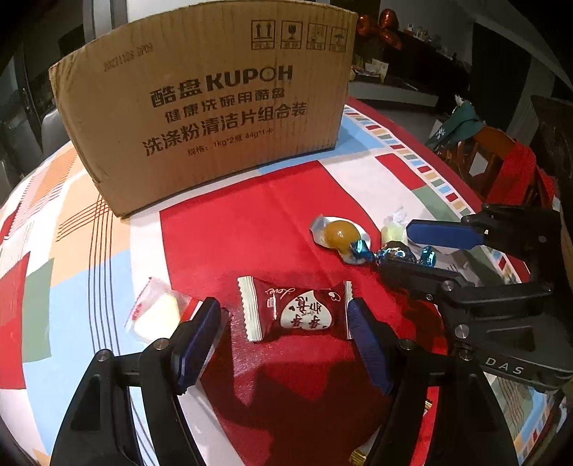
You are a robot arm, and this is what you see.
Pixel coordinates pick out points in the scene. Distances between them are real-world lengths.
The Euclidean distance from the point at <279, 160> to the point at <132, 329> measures 19.1 centimeters.
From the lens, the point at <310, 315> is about 10.6 centimeters away.
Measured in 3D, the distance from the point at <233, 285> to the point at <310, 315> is 5.3 centimeters.
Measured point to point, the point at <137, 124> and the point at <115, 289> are 11.7 centimeters apart.
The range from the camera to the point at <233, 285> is 13.3 centimeters.
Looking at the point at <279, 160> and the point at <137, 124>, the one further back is the point at <279, 160>.
